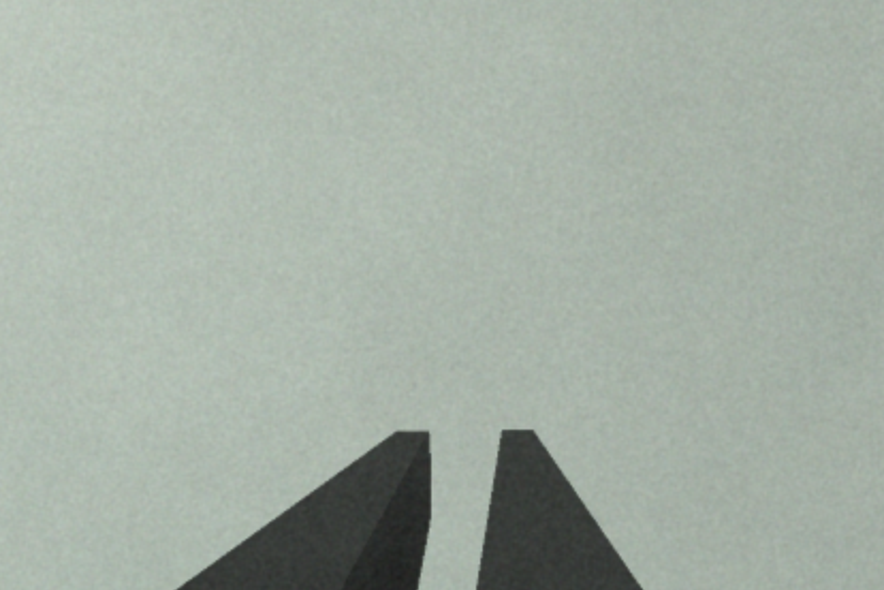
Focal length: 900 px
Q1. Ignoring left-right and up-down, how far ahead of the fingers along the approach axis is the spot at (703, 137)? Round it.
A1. 13 cm

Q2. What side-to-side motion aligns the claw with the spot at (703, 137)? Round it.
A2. 6 cm right

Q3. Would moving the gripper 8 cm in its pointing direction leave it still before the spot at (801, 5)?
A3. yep

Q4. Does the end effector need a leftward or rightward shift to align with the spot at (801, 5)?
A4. right

